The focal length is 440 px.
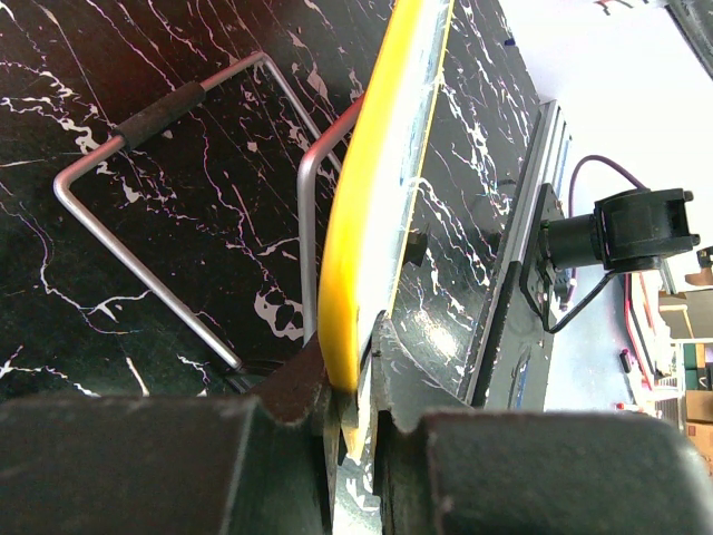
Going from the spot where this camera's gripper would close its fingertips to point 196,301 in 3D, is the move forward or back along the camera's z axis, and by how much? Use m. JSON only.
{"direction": "forward", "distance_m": 0.058}

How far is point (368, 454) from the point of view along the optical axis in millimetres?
275

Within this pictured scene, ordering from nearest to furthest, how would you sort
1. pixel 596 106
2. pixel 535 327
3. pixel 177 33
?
pixel 177 33 < pixel 535 327 < pixel 596 106

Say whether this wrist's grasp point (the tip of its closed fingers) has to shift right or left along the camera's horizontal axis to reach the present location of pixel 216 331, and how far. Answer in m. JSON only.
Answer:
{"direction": "left", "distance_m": 0.068}

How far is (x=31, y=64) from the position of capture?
0.17m

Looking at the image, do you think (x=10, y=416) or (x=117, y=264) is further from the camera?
(x=117, y=264)

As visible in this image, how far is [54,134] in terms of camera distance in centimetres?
17.2

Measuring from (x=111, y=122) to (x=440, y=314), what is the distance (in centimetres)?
26.9

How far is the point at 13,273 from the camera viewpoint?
0.514 ft

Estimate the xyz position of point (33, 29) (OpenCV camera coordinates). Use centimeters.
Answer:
(-13.0, -9.7, 17.2)

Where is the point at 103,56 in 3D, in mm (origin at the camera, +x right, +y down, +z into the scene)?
(-113, -96, 191)

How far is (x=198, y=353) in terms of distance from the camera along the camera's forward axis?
0.670 feet

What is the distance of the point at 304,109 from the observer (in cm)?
27.9

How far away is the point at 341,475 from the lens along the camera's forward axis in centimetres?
25.9

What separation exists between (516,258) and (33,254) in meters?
0.45

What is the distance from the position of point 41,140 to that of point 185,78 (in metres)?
0.08

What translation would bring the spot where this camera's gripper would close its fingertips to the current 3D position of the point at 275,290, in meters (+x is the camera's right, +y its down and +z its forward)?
(-0.044, -0.009, 0.094)

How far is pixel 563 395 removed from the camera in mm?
546

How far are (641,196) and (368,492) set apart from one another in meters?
0.41

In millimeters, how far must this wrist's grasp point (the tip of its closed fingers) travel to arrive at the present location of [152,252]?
105

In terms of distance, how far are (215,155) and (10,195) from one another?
0.303 feet

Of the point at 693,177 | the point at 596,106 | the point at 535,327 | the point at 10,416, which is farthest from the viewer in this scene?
the point at 693,177

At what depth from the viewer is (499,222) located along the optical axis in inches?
18.96

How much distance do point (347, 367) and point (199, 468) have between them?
0.06m

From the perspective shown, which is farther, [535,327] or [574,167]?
[574,167]

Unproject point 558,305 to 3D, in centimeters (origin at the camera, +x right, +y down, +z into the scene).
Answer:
(26.1, 4.5, 56.3)

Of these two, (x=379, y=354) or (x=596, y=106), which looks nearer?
(x=379, y=354)
